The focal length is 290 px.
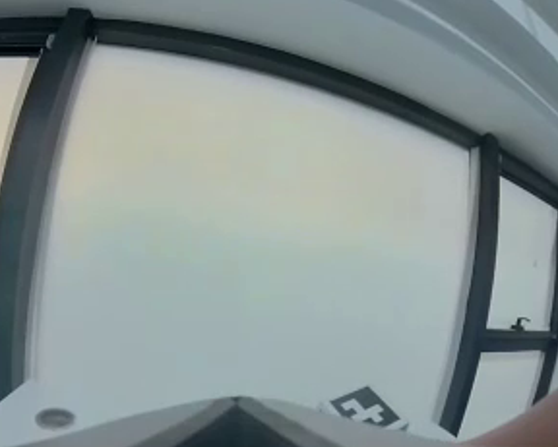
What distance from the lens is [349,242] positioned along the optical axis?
97.9cm

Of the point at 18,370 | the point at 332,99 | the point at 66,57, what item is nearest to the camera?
the point at 18,370

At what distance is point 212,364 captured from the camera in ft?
2.619

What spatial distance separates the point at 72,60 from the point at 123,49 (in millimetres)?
169

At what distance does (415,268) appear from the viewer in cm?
106.3

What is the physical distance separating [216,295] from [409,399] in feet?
2.944

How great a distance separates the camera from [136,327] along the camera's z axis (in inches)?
29.18

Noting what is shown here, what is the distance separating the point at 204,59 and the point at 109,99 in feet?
1.090

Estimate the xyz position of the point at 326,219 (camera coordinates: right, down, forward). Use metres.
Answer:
(0.155, -0.014, 0.959)

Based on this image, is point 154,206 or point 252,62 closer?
point 154,206

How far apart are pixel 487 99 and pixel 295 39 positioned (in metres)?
0.720

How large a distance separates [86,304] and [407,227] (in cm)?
111.5

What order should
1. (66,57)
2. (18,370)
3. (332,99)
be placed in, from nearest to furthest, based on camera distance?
(18,370) < (66,57) < (332,99)

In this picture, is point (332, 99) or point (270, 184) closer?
point (270, 184)

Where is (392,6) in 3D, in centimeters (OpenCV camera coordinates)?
(33.9, -62.8, 74.5)

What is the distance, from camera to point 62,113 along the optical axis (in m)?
0.714

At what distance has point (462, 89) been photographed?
37.42 inches

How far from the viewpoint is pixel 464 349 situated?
106.4cm

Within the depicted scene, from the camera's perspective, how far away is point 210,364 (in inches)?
31.35

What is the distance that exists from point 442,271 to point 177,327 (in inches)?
40.13

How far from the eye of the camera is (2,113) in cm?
65.6

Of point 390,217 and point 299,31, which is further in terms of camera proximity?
point 390,217

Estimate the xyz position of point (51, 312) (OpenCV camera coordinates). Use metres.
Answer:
(-0.658, 0.249, 0.666)
